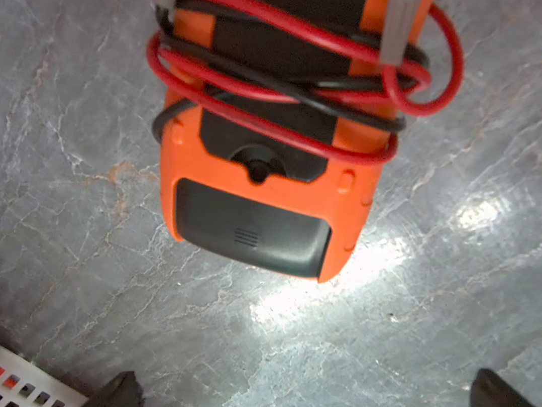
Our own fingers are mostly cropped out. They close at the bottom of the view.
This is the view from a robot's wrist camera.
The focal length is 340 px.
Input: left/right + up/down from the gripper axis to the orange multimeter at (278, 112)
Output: left: 0.3 in, up: 2.5 in
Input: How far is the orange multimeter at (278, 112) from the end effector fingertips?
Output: approx. 2.9 in
